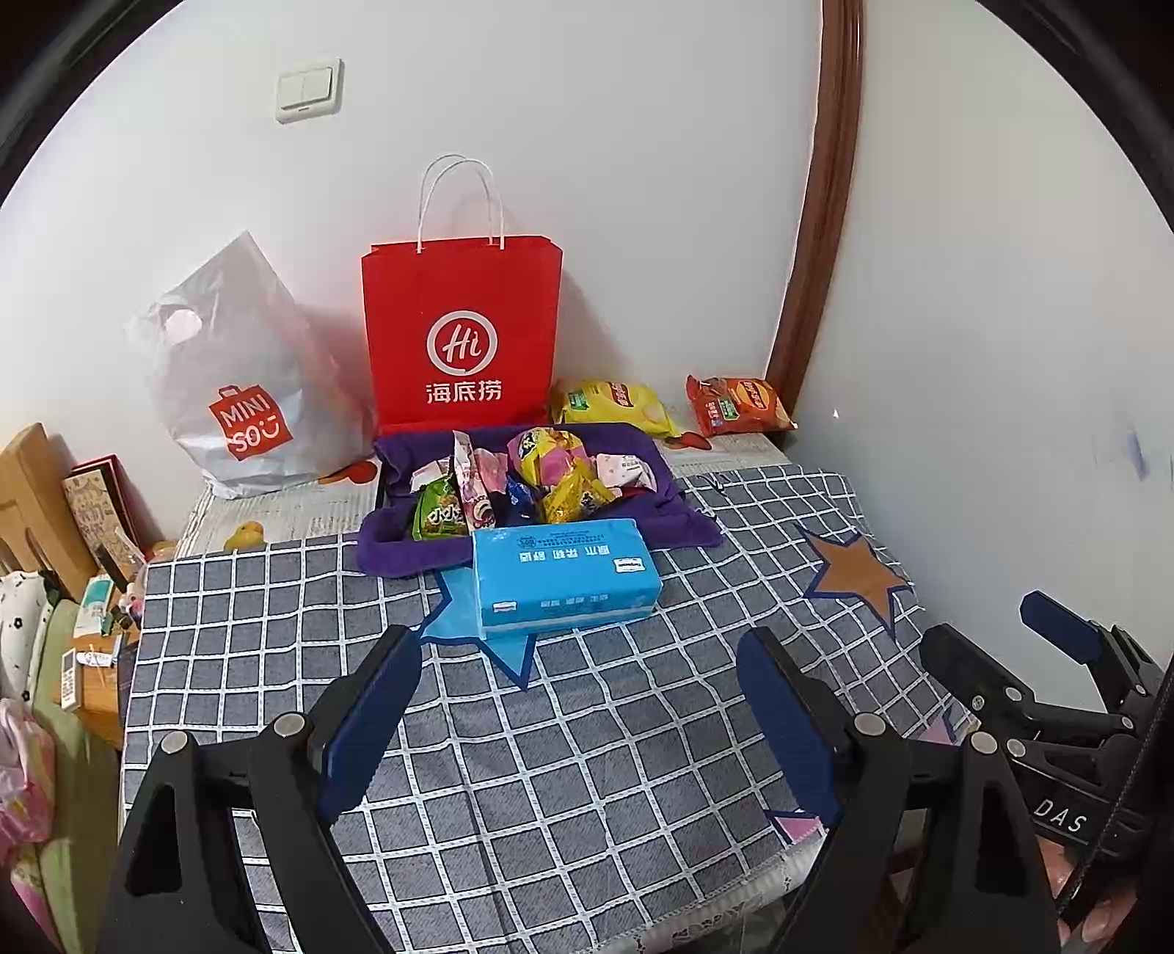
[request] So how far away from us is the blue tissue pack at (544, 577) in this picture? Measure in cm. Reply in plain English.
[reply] Looking through the camera, the blue tissue pack at (544, 577) is about 36.6 cm away.
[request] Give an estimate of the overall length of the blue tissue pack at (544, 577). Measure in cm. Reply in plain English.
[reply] The maximum extent of the blue tissue pack at (544, 577) is roughly 15.3 cm.
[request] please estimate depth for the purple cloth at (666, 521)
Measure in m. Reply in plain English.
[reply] The z-distance from the camera to the purple cloth at (666, 521) is 0.468 m.
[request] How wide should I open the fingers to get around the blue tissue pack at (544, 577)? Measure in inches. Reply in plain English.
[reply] For the blue tissue pack at (544, 577), the width is 3.6 in.
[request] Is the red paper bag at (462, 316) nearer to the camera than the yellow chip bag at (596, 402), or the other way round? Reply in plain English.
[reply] Looking at the yellow chip bag at (596, 402) and the red paper bag at (462, 316), what sits nearer the lens is the red paper bag.
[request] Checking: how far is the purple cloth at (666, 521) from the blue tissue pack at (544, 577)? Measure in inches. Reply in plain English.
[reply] The segment joining the purple cloth at (666, 521) and the blue tissue pack at (544, 577) has a length of 6.4 in.
